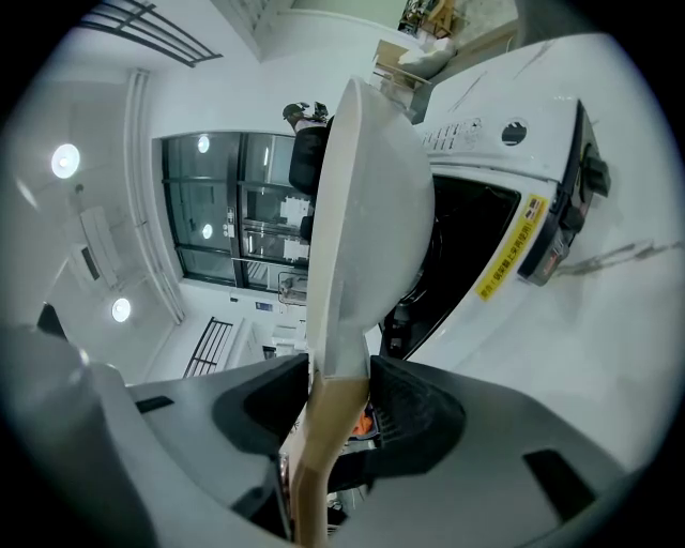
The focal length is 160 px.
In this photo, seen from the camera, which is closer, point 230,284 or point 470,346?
point 470,346

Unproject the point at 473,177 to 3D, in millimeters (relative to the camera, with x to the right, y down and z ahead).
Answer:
(112, -84, 98)

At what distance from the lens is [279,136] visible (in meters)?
2.065

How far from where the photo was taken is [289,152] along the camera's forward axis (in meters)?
2.260

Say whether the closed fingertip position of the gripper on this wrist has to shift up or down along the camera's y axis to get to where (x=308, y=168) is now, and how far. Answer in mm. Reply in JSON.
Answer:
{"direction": "up", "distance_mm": 620}

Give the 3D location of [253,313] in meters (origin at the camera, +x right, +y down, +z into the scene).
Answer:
(-2.298, 0.929, 3.993)

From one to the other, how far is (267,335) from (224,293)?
1891 mm

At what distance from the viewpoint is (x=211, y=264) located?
136.00 inches

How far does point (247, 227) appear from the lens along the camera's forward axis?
116.71 inches

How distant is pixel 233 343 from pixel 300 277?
2.437 m

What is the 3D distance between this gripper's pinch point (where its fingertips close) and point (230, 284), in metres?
4.625

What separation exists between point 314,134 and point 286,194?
7.818ft

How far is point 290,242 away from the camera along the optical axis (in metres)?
3.232

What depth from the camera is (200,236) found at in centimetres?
300.1

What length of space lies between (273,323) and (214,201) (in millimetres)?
3372

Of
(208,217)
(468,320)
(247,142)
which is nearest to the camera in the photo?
(468,320)

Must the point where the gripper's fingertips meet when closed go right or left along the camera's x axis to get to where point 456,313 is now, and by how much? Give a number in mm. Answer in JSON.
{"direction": "right", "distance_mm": 105}

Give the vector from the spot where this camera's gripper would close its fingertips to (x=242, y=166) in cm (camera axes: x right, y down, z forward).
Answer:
(-171.4, -205.8, 218.5)

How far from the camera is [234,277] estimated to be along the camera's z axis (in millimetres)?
3601

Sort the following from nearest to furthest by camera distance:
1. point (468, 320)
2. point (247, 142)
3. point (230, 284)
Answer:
point (468, 320), point (247, 142), point (230, 284)

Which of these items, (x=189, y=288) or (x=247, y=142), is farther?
(x=189, y=288)

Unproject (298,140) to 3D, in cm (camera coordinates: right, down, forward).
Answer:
(-20.1, -68.1, 64.3)

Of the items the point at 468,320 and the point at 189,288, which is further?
the point at 189,288

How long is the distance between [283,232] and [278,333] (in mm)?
2782

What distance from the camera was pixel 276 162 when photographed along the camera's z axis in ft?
7.681

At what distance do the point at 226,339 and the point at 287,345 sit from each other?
5.625 feet

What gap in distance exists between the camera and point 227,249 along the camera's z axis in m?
3.287
